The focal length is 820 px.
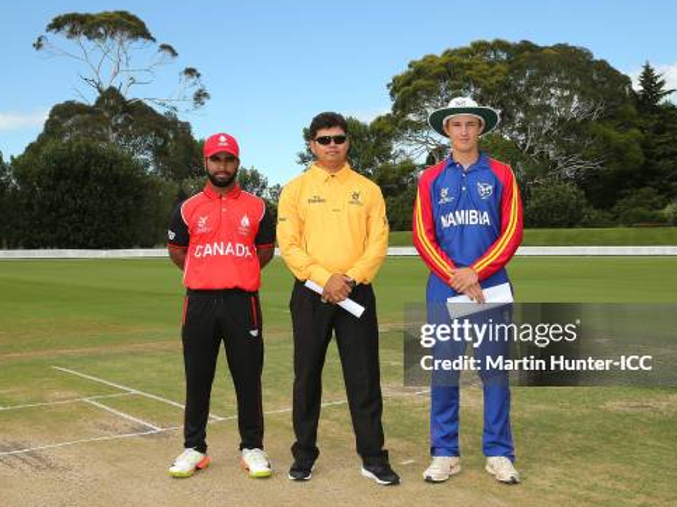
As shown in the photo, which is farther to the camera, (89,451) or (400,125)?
(400,125)

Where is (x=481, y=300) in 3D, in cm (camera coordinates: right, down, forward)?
(88, 29, 504)

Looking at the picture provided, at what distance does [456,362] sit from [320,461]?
1145mm

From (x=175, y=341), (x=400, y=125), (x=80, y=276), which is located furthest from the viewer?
(x=400, y=125)

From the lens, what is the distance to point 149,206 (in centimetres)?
6162

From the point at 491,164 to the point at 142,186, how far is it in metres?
58.0

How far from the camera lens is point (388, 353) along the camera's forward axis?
10486 millimetres

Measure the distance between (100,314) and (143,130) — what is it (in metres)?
57.4

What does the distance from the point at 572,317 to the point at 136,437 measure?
129 inches

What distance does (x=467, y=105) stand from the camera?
17.4 feet

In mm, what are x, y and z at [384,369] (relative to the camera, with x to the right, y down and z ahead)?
(521, 1303, 9234)

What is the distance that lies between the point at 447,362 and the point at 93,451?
8.24ft

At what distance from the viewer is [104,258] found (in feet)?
171

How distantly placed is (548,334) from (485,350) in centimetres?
71

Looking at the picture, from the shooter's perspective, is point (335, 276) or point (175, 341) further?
point (175, 341)

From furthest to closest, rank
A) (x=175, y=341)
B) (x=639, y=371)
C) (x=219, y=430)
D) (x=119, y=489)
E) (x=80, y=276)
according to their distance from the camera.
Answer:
(x=80, y=276), (x=175, y=341), (x=639, y=371), (x=219, y=430), (x=119, y=489)

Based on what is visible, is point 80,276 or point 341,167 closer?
point 341,167

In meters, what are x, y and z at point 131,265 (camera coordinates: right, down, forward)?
(-10.04, 0.58, 39.45)

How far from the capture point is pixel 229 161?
5.37 meters

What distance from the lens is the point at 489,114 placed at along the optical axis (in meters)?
5.44

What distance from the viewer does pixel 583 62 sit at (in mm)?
67534

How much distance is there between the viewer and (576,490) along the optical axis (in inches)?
189

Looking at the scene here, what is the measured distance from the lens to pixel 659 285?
22.4 meters
